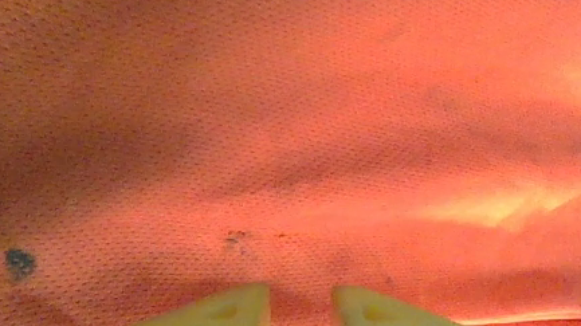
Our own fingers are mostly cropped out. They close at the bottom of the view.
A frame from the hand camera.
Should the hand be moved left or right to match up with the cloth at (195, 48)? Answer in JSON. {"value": "left"}
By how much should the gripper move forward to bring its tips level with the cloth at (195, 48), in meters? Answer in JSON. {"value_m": 0.023}
